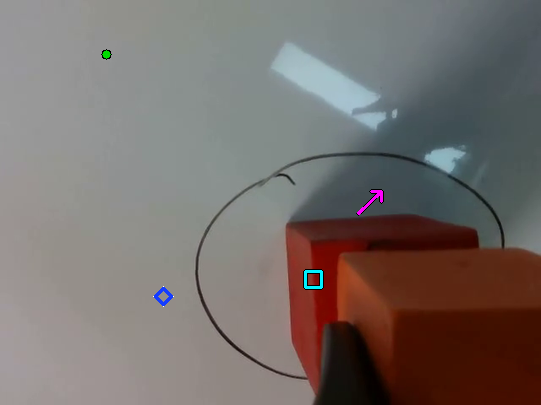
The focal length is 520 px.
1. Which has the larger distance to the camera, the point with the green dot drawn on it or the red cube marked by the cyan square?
point with the green dot drawn on it
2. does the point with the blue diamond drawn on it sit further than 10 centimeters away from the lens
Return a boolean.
true
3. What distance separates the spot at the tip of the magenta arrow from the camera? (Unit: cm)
20.5
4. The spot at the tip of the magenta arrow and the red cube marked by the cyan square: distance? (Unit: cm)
7.0
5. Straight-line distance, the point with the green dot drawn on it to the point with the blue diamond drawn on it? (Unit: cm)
9.4
